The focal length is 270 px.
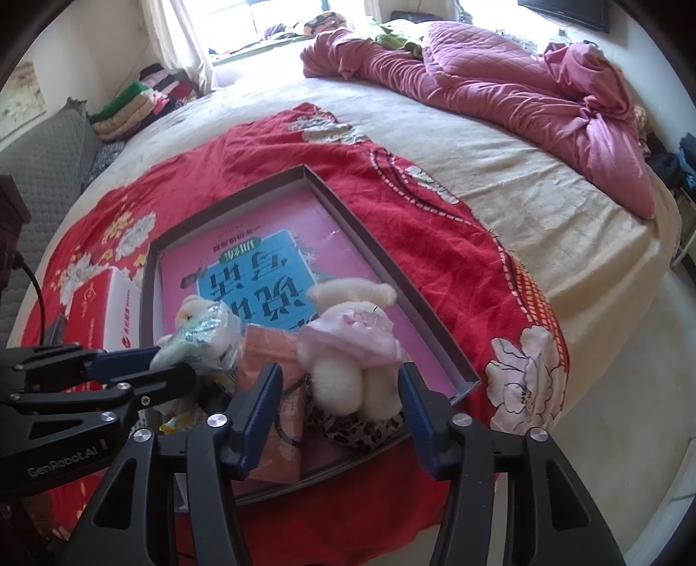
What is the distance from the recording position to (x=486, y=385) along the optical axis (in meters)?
0.163

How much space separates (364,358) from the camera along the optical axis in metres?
0.127

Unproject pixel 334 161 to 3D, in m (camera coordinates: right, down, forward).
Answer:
(-0.012, -0.187, 0.336)

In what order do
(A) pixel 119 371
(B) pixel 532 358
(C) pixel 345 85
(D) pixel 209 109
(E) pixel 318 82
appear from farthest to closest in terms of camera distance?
1. (D) pixel 209 109
2. (E) pixel 318 82
3. (C) pixel 345 85
4. (B) pixel 532 358
5. (A) pixel 119 371

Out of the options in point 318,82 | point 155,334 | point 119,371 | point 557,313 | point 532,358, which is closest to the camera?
point 119,371

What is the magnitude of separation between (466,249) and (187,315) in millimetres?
246

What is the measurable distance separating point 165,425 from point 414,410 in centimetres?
16.4

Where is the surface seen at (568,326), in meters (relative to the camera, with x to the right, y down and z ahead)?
(0.203, 0.026, 0.177)

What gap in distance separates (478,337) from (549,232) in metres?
0.180

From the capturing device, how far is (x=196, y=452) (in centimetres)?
5.9

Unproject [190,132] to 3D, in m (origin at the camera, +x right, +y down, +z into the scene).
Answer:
(-0.512, -0.557, 0.671)

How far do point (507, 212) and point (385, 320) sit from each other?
0.749 ft

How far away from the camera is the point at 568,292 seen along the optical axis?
18.8cm

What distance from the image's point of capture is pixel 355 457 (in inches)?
5.26

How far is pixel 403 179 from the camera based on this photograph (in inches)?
11.23

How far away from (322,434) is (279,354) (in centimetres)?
6.1

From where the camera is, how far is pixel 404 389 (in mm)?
105

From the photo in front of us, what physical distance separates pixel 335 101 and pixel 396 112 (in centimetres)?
19.5

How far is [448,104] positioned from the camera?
0.442 metres

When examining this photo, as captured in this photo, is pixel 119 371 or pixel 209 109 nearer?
pixel 119 371

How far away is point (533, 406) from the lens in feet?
0.507

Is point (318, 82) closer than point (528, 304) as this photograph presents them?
No

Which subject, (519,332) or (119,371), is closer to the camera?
(119,371)
